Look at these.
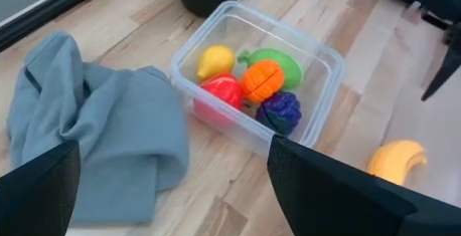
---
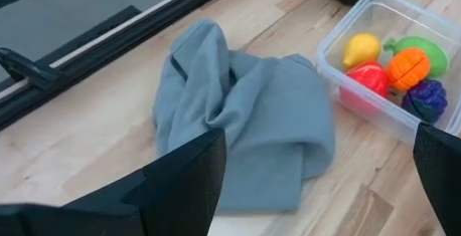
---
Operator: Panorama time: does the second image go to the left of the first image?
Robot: yes
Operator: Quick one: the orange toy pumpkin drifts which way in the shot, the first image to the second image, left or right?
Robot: right
